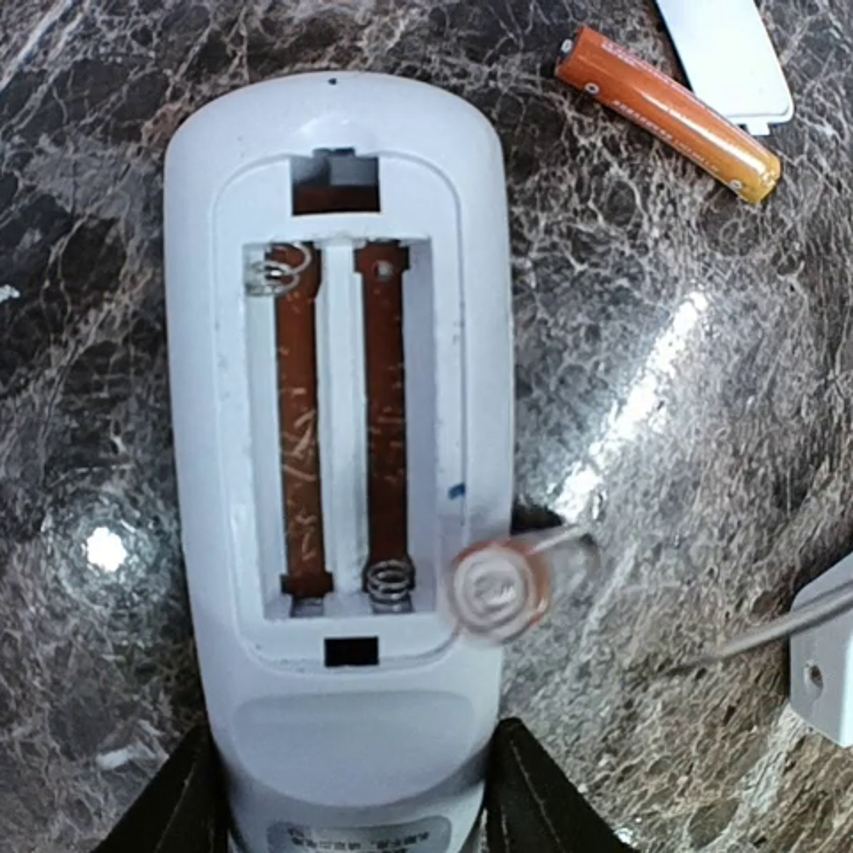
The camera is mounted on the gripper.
Question: lateral delta fingertips to the cover near (724,55)
(Unit: millimetres) Roughly is fine.
Answer: 68 mm right

Question: How far forward is the cover near (724,55), measured from the fingertips along where the gripper points? (Unit: millimetres) Roughly is fine.
Answer: 42 mm

Question: Which way, up or down in its own camera frame, should the end effector shift to point directly at the cover near (724,55)?
Answer: Up

